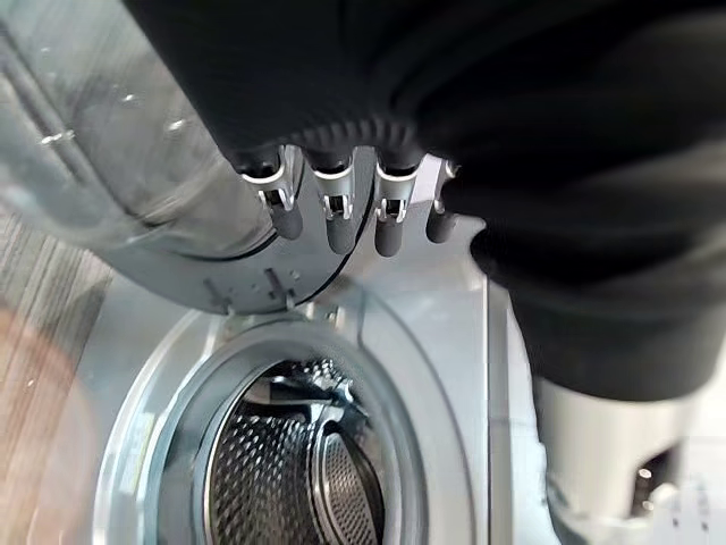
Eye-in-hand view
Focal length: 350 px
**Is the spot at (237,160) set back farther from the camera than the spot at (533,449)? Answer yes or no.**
no

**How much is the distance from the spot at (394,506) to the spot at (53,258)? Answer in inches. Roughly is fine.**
23

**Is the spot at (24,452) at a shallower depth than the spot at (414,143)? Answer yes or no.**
no

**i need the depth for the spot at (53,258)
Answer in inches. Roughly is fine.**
20

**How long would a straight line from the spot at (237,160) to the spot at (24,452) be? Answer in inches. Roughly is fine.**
24

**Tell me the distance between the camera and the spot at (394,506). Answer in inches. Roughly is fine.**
11

